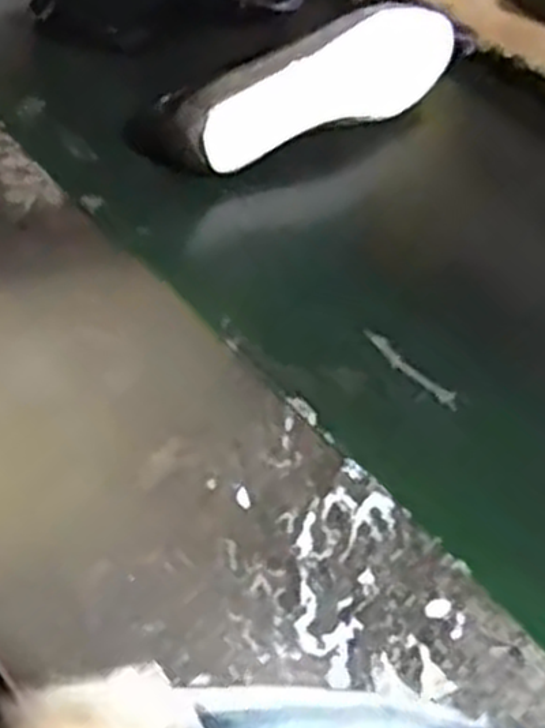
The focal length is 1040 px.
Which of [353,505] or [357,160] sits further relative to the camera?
[357,160]

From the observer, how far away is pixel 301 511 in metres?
0.536

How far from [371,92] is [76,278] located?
0.321 m

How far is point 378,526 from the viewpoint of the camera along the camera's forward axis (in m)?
0.540

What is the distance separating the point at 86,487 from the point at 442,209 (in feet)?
1.440

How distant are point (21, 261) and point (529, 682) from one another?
0.377m

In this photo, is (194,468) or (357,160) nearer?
(194,468)

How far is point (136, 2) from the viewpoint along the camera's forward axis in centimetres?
96.0

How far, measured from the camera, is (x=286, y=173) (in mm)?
834

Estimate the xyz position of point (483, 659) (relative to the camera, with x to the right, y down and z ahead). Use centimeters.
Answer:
(9.7, 13.9, 49.7)

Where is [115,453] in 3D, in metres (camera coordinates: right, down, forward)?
(-0.084, 0.048, 0.545)

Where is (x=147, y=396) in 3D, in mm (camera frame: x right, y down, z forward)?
(-71, 18, 575)

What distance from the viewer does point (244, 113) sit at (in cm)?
75.4

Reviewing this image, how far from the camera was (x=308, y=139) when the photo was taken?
83.3 centimetres

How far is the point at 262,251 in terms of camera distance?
32.43 inches

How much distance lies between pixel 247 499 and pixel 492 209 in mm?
411

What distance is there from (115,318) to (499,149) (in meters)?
0.401

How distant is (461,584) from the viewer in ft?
1.725

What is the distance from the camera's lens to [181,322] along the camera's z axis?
0.626 m

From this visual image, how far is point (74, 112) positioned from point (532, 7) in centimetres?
44.2
